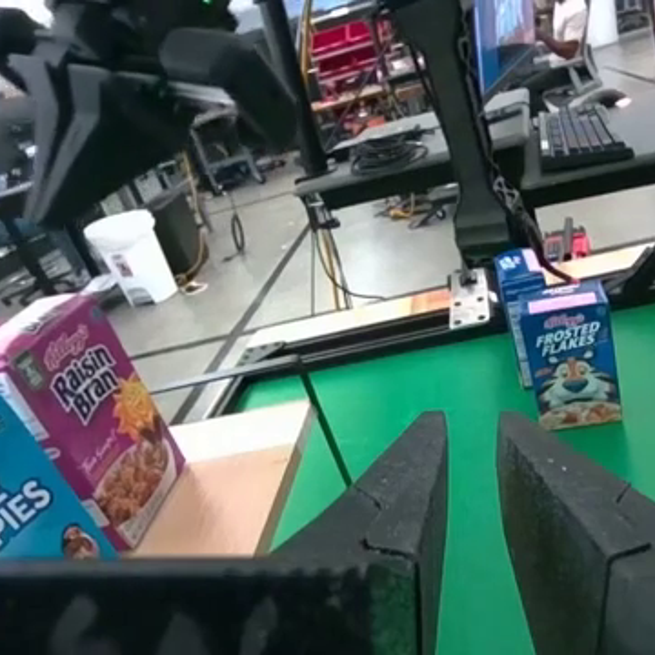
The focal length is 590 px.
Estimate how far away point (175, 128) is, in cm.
28.7
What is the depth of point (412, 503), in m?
0.069
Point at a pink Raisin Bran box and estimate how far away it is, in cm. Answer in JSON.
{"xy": [51, 361], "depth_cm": 29.0}
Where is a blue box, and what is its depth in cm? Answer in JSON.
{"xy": [564, 310], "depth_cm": 48.0}
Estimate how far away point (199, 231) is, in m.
4.425
